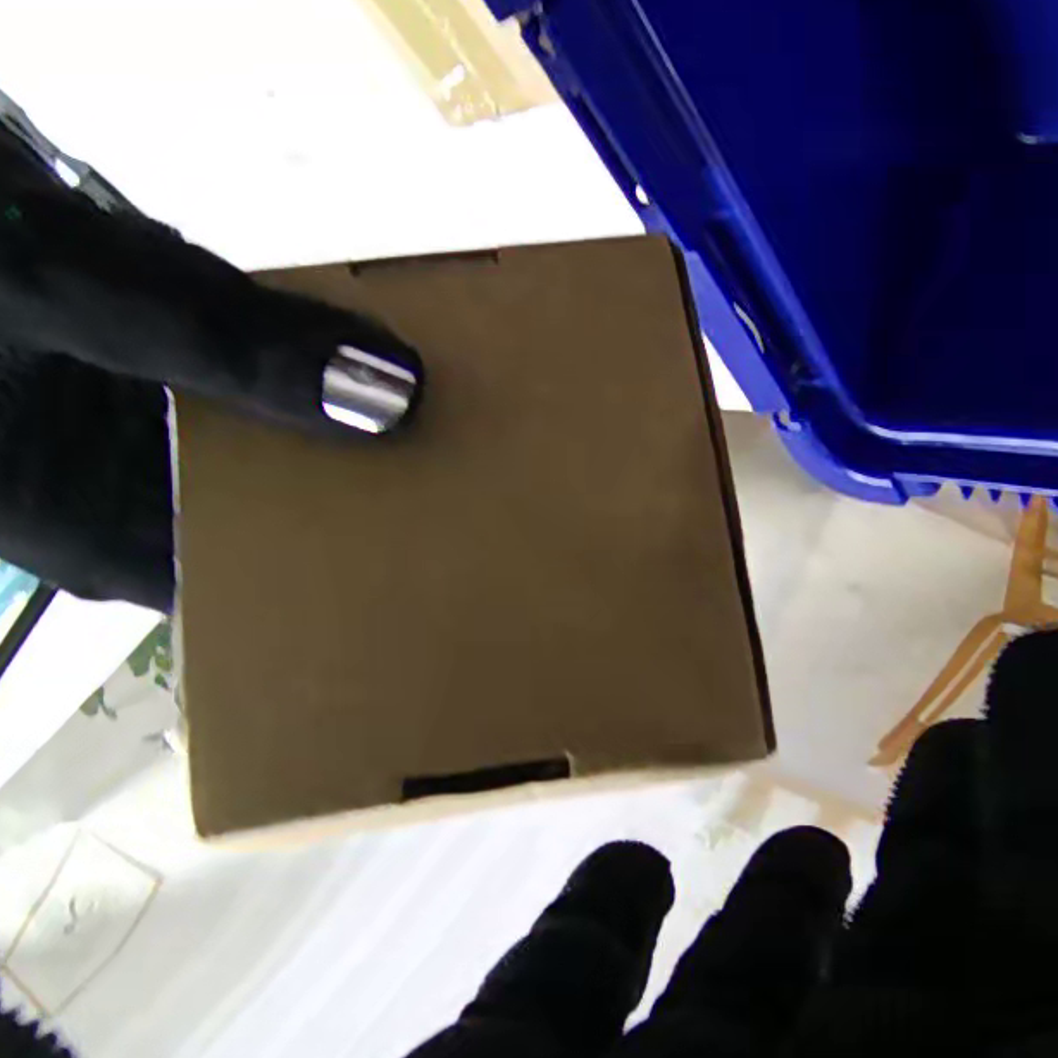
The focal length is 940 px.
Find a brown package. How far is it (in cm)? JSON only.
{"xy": [467, 609], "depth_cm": 16.7}
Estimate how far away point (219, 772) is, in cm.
15.8
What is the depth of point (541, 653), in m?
0.166
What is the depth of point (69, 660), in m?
0.930
